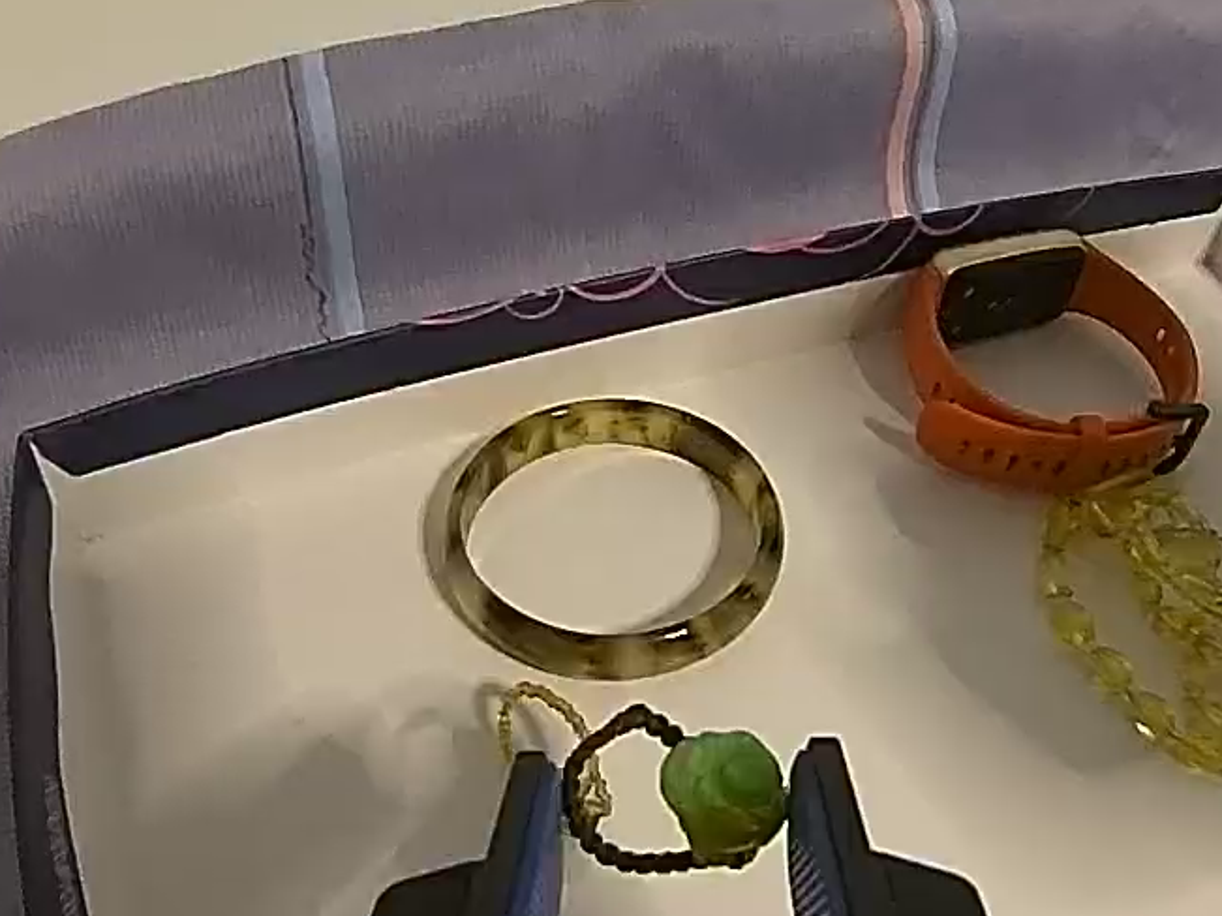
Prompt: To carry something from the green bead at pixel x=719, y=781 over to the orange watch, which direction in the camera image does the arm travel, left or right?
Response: Right

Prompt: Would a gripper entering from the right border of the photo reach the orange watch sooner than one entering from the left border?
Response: Yes

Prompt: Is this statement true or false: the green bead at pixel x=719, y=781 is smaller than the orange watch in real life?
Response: True

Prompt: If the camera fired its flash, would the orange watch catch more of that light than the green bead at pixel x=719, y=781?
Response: No

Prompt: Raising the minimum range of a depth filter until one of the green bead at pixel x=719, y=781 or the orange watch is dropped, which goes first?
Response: The green bead

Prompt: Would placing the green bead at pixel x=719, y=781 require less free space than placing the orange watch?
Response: Yes

